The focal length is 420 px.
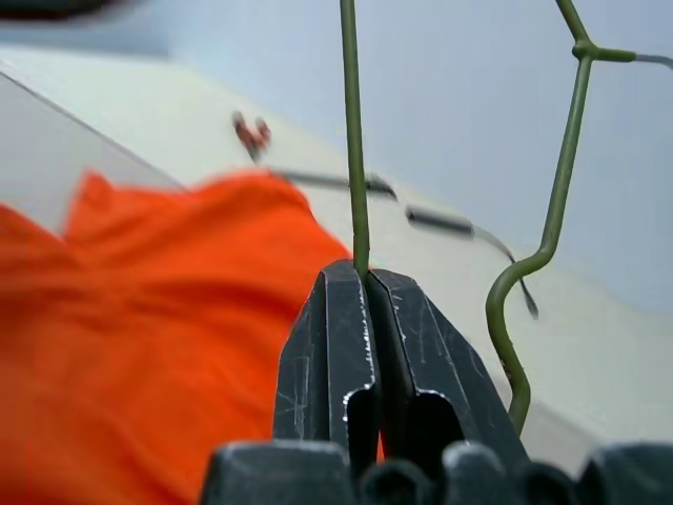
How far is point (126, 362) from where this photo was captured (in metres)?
0.222

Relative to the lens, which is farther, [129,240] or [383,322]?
[129,240]

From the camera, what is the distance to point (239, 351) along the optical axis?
0.823 feet

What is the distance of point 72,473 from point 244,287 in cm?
14.1

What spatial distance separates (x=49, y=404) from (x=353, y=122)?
18.9 cm

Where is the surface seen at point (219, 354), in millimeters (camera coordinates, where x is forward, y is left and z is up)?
(247, 66, -61)

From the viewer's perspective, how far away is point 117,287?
10.34 inches

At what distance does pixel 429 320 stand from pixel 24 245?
28.7 cm

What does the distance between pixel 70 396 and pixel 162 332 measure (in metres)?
0.059

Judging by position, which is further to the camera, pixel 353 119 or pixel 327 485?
pixel 353 119

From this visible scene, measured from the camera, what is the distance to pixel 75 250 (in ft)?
0.947

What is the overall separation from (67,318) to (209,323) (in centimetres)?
7.9

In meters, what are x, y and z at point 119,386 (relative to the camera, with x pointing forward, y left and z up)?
(0.208, 0.107, -0.068)

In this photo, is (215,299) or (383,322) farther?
(215,299)

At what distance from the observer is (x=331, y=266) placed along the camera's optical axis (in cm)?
8.6

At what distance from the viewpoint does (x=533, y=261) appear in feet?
0.357

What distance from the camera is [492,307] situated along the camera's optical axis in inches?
4.31

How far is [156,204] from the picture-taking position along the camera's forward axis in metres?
0.343

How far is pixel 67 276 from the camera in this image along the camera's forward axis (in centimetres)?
25.8

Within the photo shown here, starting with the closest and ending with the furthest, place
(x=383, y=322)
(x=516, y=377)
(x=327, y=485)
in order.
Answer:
(x=327, y=485) < (x=383, y=322) < (x=516, y=377)

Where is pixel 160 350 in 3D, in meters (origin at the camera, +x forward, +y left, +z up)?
(0.235, 0.097, -0.056)

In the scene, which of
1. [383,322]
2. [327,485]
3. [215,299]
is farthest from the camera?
[215,299]

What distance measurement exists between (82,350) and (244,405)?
0.300 feet
